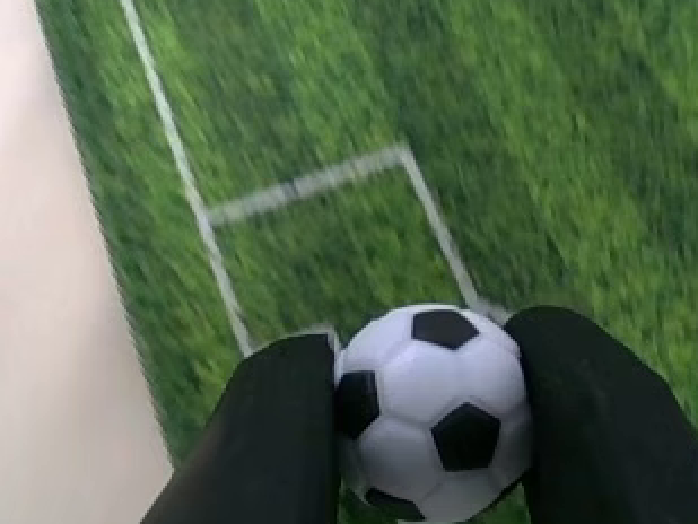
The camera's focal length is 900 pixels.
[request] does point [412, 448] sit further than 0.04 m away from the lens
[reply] Yes
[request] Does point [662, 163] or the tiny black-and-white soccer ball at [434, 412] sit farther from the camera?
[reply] Point [662, 163]
